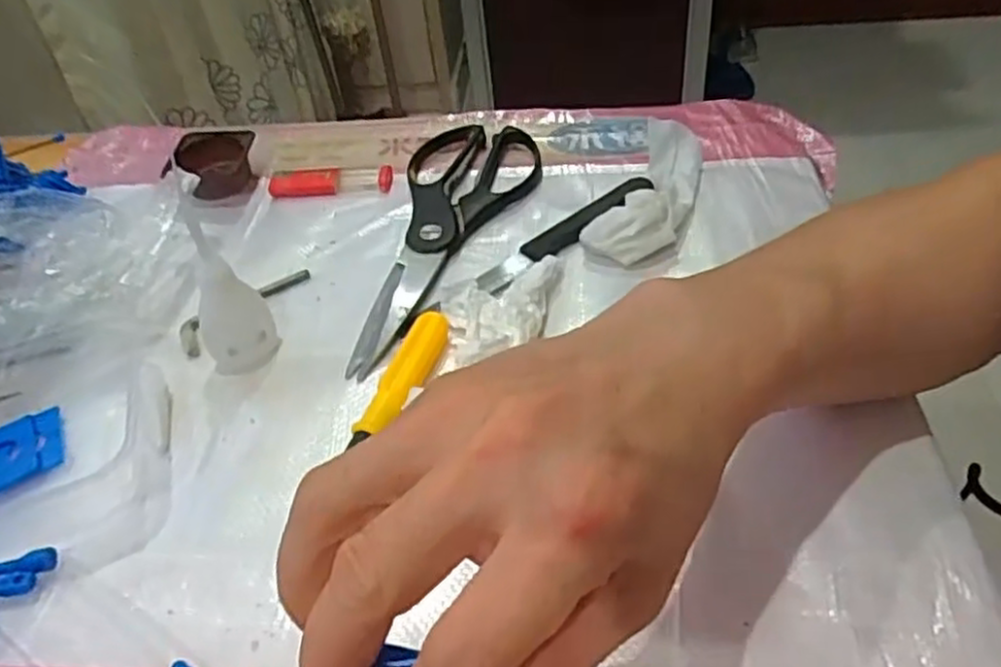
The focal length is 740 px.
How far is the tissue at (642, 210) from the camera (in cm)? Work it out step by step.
Edge pixels: (685, 126), (603, 263)
True size ≈ 9.6 cm
Size in pixels = √((685 - 603)² + (263 - 126)²) = 160 px
Depth = focal length · true size / size in pixels = 740 · 9.6 / 160 = 44.4 cm
